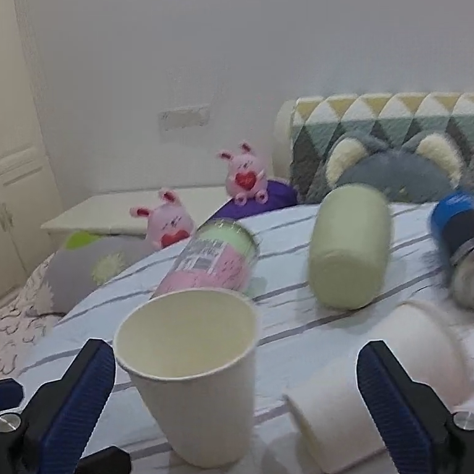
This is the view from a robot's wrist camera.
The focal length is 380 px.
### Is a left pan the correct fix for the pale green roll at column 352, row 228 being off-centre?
No.

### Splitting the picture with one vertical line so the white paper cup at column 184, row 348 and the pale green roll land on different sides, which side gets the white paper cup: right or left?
Left.

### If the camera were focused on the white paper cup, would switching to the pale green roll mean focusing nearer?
No.

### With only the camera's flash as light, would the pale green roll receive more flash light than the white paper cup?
No.

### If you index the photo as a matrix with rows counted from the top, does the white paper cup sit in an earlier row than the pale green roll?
No.

